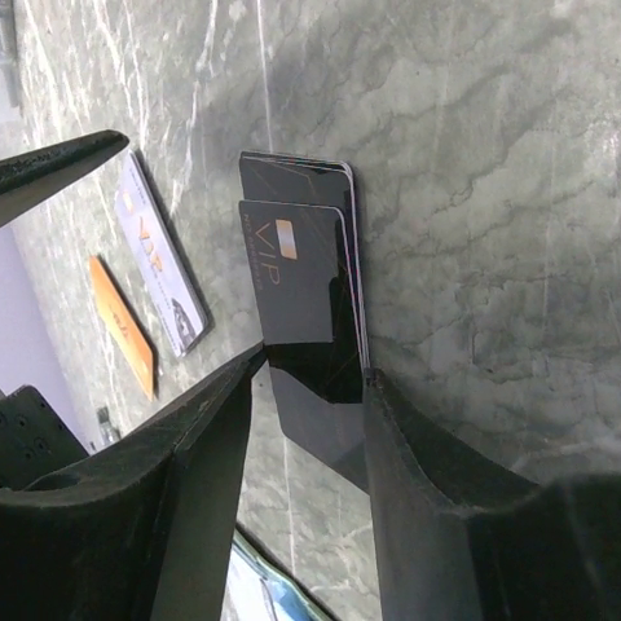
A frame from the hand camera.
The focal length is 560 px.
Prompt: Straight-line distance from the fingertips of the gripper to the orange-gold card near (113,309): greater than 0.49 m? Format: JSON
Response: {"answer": false}

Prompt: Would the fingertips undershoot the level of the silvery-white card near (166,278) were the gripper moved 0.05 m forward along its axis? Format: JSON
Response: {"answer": true}

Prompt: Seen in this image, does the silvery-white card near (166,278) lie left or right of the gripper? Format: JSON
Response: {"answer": "left"}

